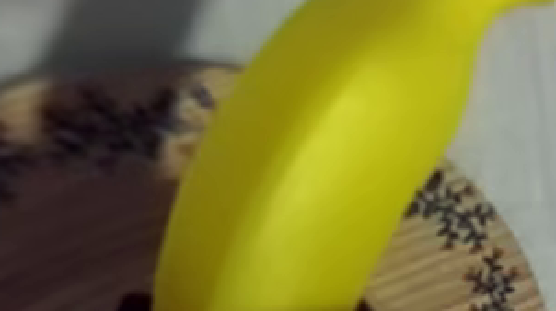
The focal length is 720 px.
### Work out how far the point at (57, 107) is from the camera's viewpoint. Use inches.
7.6 inches

### Can you tell how far the point at (144, 122) is from the camera (inches)?
8.1 inches

### Give me the range from the camera to the point at (26, 109). Use inches.
7.5 inches

### Straight-line distance, the point at (2, 52) to the point at (57, 107) (inches)?
1.0 inches

### depth from camera for the point at (124, 216)
Use inches.
8.2 inches

### What's the z-distance of the point at (13, 183) from the camera (inches)?
7.6 inches

